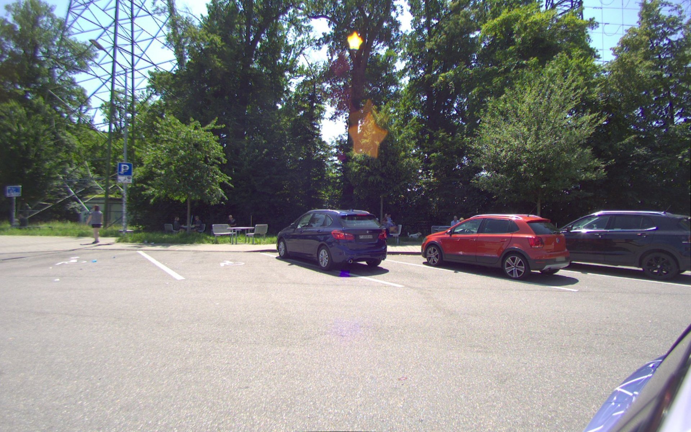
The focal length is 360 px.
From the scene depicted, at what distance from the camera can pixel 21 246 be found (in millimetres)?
14365

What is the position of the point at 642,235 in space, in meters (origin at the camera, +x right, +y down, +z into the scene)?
(7.33, 0.57, 8.70)

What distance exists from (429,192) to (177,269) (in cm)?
1893

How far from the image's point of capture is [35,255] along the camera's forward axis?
12.1 m

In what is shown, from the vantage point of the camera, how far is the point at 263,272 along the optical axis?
8.77 meters

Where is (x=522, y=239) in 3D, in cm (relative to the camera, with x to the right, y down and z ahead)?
(418, 61, 822)

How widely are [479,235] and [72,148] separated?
5378 cm

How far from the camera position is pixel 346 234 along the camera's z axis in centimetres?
890

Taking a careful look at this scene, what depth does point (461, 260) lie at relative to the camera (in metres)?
9.54

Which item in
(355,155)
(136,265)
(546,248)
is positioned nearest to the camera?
(546,248)

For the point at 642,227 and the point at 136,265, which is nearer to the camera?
the point at 642,227

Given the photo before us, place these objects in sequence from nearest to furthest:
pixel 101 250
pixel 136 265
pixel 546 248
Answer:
pixel 546 248 < pixel 136 265 < pixel 101 250

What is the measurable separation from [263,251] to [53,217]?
47.8 meters

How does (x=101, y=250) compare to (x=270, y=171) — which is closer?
(x=101, y=250)

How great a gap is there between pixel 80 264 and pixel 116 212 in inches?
1287

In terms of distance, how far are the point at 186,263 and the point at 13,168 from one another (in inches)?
1053

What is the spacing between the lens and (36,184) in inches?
1079

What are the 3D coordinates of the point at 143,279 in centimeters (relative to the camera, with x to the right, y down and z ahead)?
(-431, 141, 781)

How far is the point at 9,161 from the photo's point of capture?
27.3 meters

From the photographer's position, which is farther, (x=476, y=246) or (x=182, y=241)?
(x=182, y=241)

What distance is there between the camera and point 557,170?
1640 centimetres

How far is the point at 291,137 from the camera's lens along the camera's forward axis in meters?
27.1

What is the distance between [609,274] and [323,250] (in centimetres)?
704
